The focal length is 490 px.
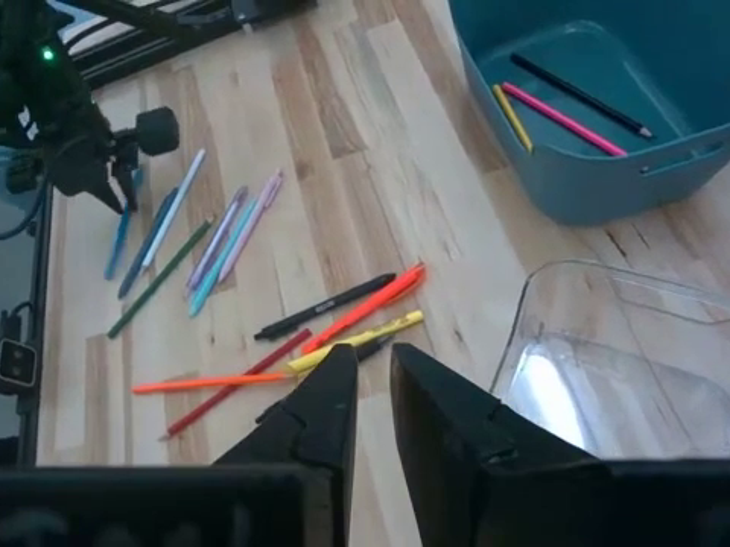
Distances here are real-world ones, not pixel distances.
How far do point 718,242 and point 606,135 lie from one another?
0.135 m

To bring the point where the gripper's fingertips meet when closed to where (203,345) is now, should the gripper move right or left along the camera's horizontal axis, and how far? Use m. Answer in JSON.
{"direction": "left", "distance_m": 0.160}

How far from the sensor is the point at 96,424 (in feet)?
1.486

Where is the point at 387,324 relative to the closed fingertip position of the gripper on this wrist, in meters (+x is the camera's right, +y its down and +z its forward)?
(0.017, 0.026, 0.333)

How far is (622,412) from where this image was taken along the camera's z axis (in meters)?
0.383

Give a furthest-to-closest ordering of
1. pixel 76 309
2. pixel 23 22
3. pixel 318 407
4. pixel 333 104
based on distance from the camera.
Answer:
pixel 333 104
pixel 76 309
pixel 23 22
pixel 318 407

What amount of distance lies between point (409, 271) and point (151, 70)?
0.503 meters

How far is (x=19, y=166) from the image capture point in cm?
47.6

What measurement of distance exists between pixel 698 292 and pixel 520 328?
5.45 inches

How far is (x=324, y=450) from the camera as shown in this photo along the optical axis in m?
0.061

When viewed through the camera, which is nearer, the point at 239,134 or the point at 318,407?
the point at 318,407

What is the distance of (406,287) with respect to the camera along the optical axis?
457 millimetres

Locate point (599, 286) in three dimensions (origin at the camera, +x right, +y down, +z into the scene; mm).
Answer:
(194, 11, 427)

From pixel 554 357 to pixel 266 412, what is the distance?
24.3 cm

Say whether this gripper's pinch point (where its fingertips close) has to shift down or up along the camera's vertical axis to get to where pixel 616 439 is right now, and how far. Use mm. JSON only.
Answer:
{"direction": "down", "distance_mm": 103}

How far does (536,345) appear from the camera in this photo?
0.416 meters

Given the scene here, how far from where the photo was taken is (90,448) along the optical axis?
0.442 meters

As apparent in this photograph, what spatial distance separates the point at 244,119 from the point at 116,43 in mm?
281

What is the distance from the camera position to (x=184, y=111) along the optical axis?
62.8cm

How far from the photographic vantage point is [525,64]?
0.538 meters

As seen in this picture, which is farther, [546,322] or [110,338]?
[110,338]

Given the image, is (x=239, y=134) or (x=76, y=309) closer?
(x=76, y=309)

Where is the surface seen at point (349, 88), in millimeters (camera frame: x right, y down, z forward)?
(-20, -219, 587)

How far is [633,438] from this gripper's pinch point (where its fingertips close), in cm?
34.3

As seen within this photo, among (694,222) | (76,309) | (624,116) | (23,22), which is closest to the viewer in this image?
(23,22)

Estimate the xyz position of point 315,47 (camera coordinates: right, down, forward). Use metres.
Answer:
(-0.065, -0.290, 0.631)

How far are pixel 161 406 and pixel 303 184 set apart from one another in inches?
10.58
